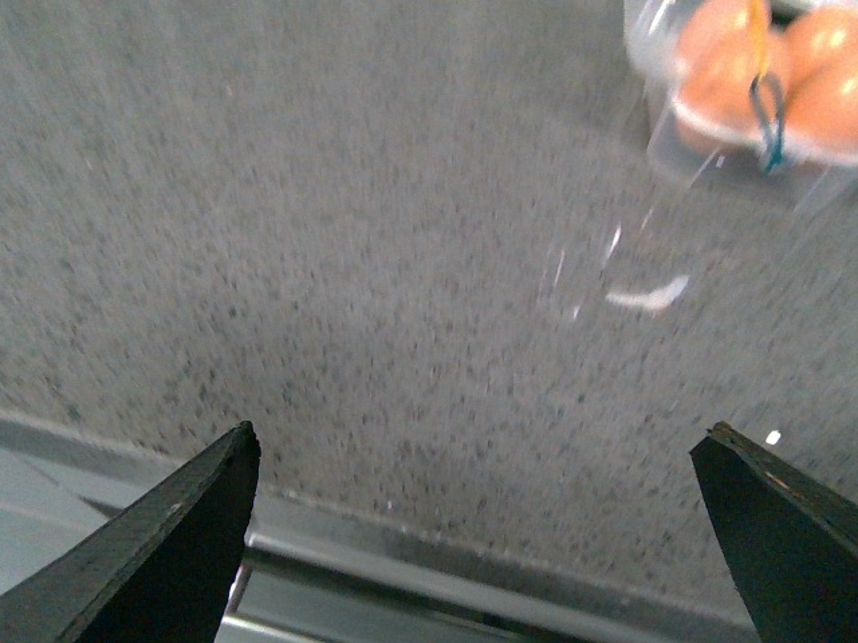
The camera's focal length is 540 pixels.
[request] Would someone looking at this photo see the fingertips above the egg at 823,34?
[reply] no
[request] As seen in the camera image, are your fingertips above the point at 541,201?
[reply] no
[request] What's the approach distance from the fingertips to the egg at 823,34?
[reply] approx. 21.1 cm
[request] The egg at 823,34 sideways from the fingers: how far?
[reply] 17.9 cm right
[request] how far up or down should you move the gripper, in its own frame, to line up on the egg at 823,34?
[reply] 6.5 cm up
